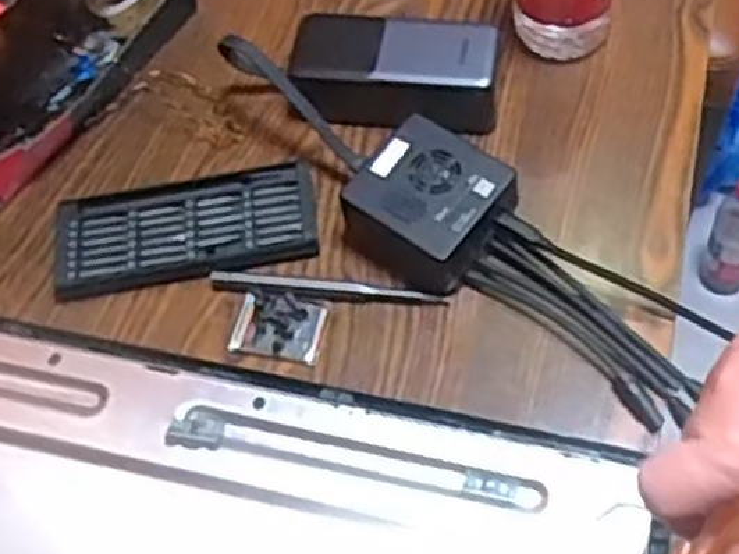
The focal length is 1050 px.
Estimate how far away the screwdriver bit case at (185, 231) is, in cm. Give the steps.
Edges: (54, 253), (315, 208)
Physical span across the line of sight: about 16.0 cm
Span in pixels = sqrt((315 - 54)^2 + (253 - 208)^2) = 265 px
Depth = focal length * physical span / span in pixels = 1050 * 16.0 / 265 = 63.4 cm
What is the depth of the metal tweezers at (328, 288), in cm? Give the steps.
Edges: (210, 277), (446, 299)
Physical span across the line of sight: about 13.9 cm
Span in pixels = sqrt((446 - 210)^2 + (299 - 277)^2) = 237 px
Depth = focal length * physical span / span in pixels = 1050 * 13.9 / 237 = 61.6 cm
